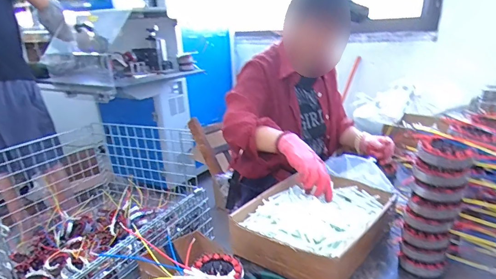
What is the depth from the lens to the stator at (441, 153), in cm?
59.0
